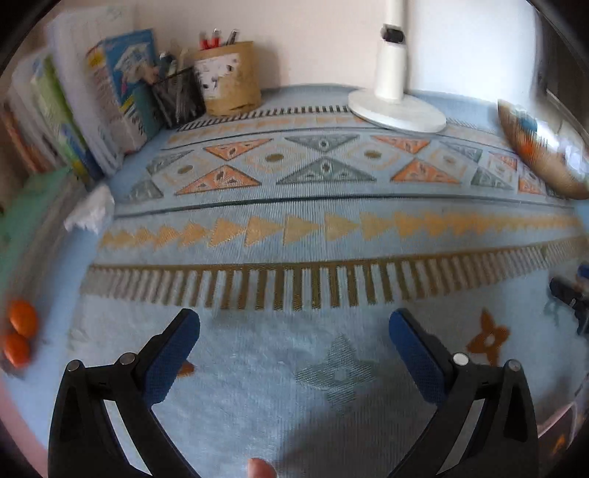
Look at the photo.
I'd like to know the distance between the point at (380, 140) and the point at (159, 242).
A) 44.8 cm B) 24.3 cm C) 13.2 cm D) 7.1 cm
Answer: B) 24.3 cm
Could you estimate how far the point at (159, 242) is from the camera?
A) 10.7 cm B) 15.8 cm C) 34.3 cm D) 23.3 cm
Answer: B) 15.8 cm
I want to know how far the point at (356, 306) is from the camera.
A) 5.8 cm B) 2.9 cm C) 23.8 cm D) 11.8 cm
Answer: D) 11.8 cm
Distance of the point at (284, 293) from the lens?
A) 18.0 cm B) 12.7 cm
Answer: B) 12.7 cm
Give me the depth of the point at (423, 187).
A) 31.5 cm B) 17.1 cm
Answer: B) 17.1 cm
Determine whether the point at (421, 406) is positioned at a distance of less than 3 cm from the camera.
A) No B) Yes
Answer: A) No
